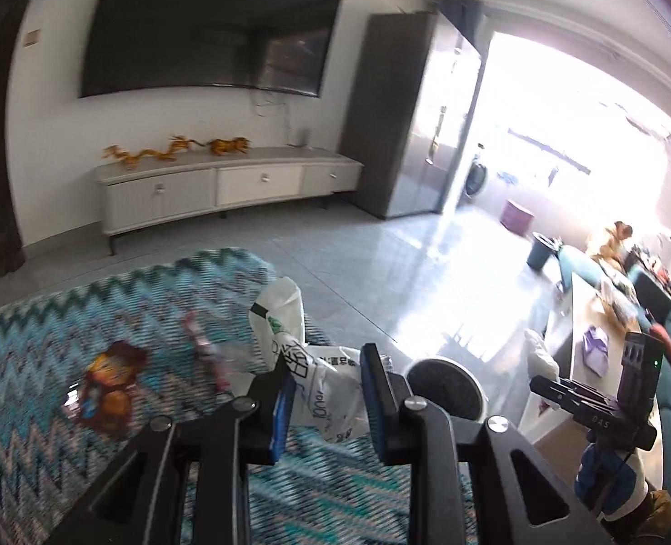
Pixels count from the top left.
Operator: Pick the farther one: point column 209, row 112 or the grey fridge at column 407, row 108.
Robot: grey fridge at column 407, row 108
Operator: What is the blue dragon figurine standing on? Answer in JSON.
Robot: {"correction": "the dragon figurine is golden-orange, not blue", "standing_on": "low white cabinet"}
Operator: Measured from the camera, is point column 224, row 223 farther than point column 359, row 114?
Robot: no
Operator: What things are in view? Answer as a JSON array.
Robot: ["wall-mounted TV", "low white cabinet", "golden dragon figurine", "tall grey fridge", "zigzag-patterned textile", "white plastic packet", "brown snack packet", "bins", "table", "gripper jaws", "gloved hand"]
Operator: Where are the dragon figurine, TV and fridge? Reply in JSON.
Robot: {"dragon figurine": "on the low white cabinet", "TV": "on the wall above the cabinet", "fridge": "next to the cabinet"}
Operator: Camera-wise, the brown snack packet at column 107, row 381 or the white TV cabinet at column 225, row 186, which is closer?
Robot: brown snack packet
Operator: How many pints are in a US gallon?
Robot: There are 8 US pints in a US gallon.
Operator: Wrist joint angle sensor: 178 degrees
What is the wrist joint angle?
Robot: The wrist joint angle reads 178 degrees.
